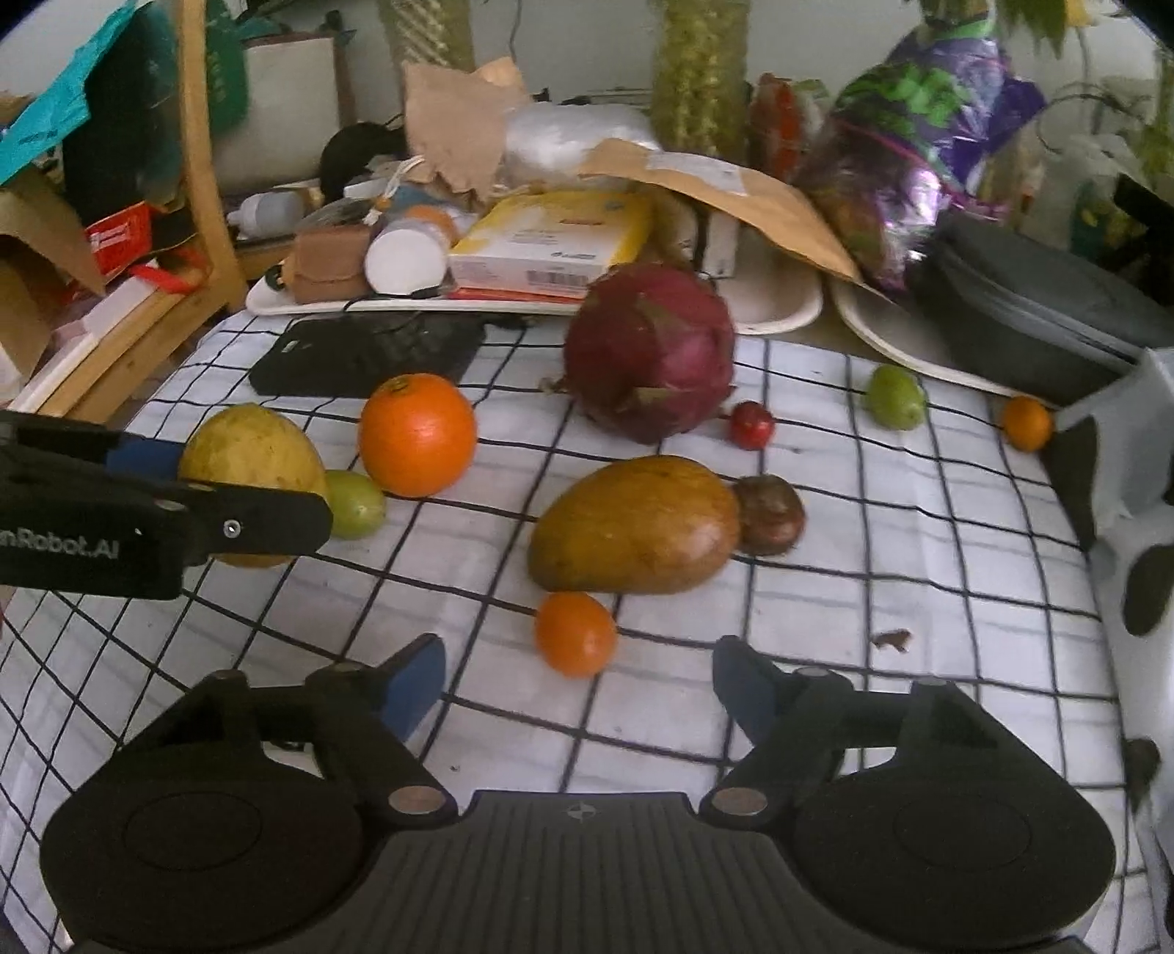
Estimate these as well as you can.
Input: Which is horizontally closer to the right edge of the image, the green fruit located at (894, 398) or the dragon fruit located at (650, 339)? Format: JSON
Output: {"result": "the green fruit"}
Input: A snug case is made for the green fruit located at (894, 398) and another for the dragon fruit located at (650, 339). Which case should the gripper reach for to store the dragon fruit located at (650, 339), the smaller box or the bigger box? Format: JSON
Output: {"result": "the bigger box"}
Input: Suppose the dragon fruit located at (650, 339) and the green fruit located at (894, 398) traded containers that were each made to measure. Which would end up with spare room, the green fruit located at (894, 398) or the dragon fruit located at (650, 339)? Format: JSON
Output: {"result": "the green fruit"}
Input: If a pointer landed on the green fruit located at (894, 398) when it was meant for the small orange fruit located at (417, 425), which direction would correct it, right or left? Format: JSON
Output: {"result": "left"}
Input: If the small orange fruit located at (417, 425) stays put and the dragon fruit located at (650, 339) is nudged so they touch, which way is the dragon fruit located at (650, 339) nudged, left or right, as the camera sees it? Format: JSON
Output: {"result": "left"}
